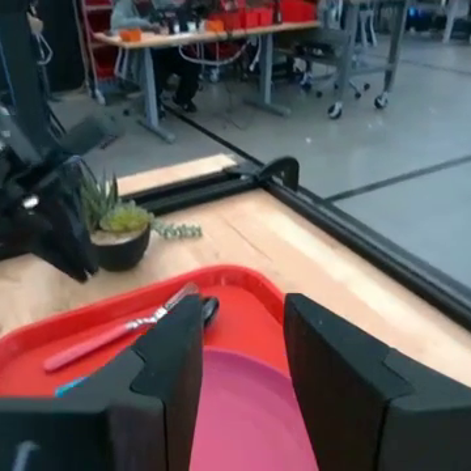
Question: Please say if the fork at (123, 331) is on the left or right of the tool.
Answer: Left

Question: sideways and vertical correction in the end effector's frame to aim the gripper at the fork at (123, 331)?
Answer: Left 9.9 centimetres, down 21.4 centimetres

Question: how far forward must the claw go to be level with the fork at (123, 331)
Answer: 31.9 centimetres

